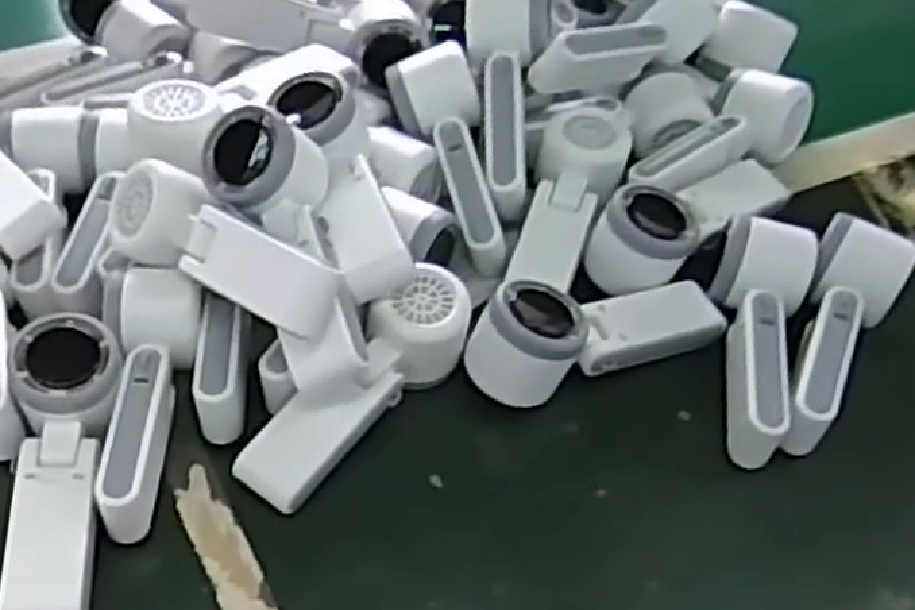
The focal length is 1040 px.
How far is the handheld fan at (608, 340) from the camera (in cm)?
60.9
